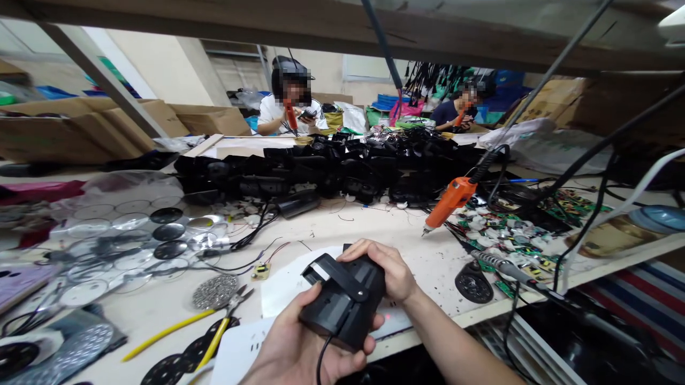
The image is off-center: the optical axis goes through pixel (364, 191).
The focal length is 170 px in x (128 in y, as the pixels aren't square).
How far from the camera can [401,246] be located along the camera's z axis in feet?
1.381

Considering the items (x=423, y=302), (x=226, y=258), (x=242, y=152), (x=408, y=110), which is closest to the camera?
(x=423, y=302)

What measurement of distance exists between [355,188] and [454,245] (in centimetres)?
35.0

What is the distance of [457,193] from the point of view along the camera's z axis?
27.6cm

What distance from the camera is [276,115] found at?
43.58 inches

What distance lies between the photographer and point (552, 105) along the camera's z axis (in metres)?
1.057

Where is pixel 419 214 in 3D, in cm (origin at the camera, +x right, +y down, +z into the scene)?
(16.8, 9.5, 52.1)

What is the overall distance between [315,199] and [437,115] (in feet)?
5.314

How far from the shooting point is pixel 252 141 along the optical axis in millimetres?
956

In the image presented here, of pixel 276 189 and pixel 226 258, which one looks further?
pixel 276 189

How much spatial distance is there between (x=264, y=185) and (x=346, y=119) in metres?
2.538

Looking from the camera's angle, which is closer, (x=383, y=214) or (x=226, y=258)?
(x=226, y=258)

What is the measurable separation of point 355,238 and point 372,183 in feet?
0.789

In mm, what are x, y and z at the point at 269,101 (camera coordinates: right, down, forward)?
(-609, -760, 1088)

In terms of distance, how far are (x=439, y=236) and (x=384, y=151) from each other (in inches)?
21.50

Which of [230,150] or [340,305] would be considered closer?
[340,305]

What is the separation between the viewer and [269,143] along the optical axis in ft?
3.001

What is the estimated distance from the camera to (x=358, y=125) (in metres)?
2.589

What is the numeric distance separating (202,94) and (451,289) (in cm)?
197.6

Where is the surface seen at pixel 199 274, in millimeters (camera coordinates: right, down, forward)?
(-323, 217, 332)

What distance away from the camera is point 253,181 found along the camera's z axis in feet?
1.544

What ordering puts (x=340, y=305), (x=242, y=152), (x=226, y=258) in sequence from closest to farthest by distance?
(x=340, y=305) < (x=226, y=258) < (x=242, y=152)

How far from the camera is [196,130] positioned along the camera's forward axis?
3.054 feet
